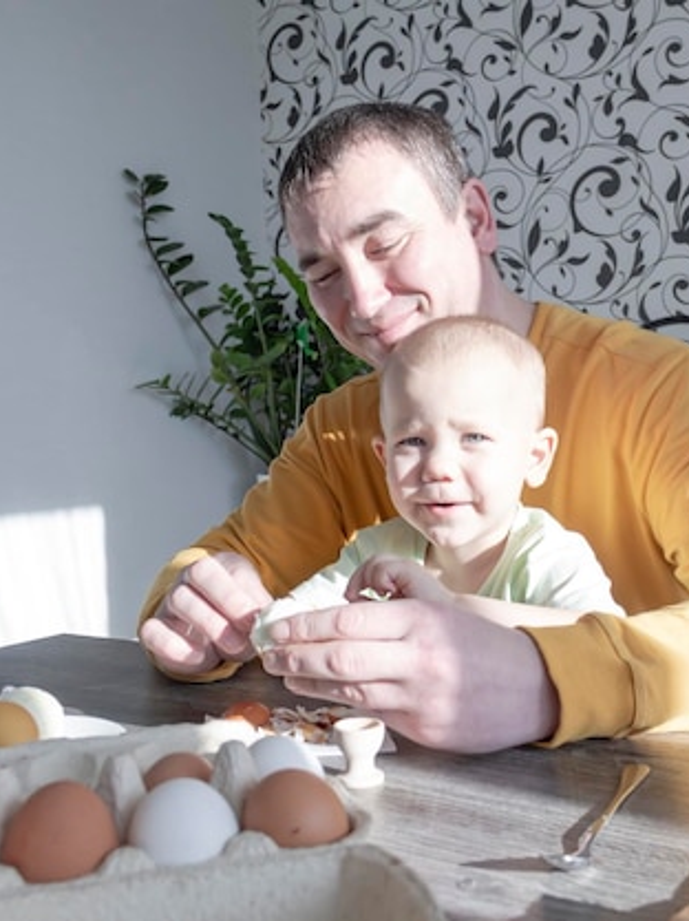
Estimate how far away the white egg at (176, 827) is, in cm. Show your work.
Edges: (128, 828), (238, 828)
True size across the line of sight ≈ 5.3 cm
Apparent size = 238 − 128 = 110 px
Focal length ≈ 1130 px
Distance = focal length × true size / apparent size = 1130 × 5.3 / 110 = 54.4 cm
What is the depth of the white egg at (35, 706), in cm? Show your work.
Edges: (13, 686), (61, 737)
True size across the line of sight ≈ 5.3 cm
Apparent size = √((61 − 13)² + (737 − 686)²) = 70 px
Distance = focal length × true size / apparent size = 1130 × 5.3 / 70 = 85.6 cm
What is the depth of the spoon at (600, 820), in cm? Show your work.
Edges: (648, 765), (558, 870)
True size across the line of sight ≈ 8.1 cm
Apparent size = √((648 − 558)² + (870 − 765)²) = 138 px
Distance = focal length × true size / apparent size = 1130 × 8.1 / 138 = 66.3 cm
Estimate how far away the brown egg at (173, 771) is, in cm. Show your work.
Edges: (143, 778), (212, 767)
True size across the line of sight ≈ 3.8 cm
Apparent size = √((212 − 143)² + (778 − 767)²) = 70 px
Distance = focal length × true size / apparent size = 1130 × 3.8 / 70 = 61.3 cm
